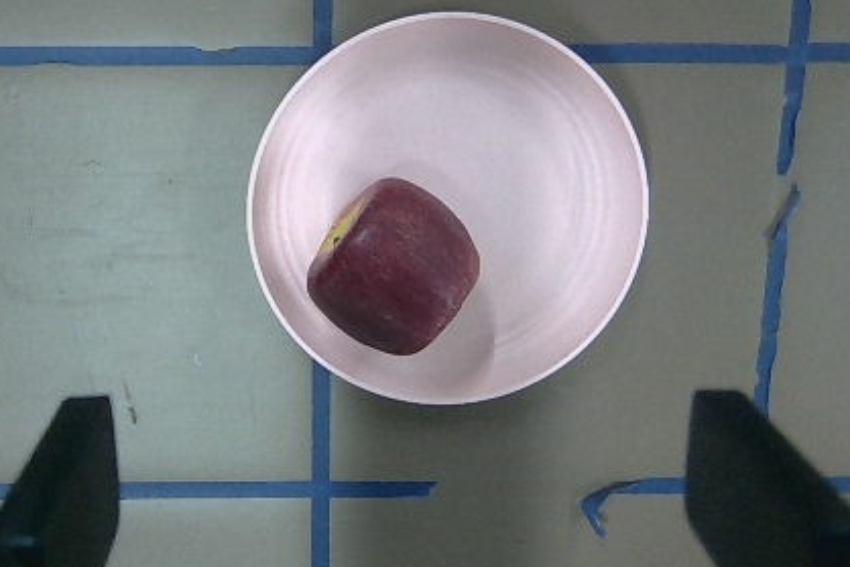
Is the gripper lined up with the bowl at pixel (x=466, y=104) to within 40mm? no
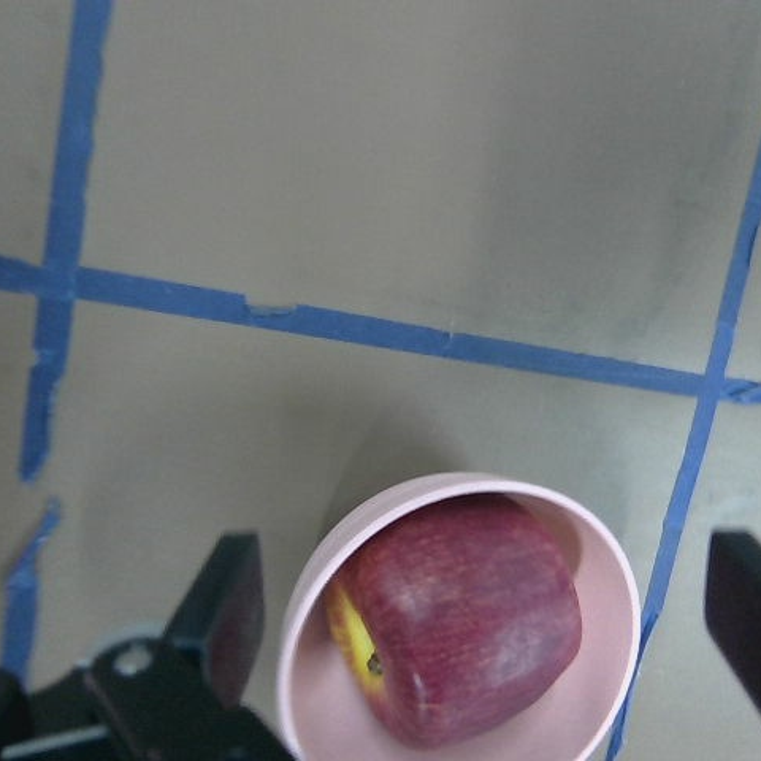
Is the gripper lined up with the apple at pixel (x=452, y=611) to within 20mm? no
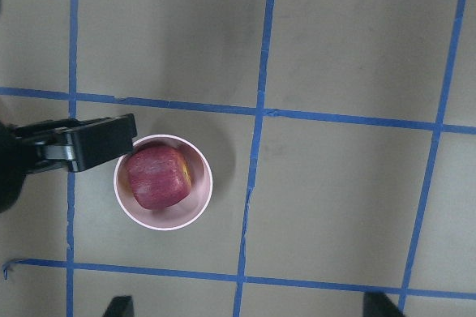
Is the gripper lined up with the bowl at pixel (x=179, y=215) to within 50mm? no
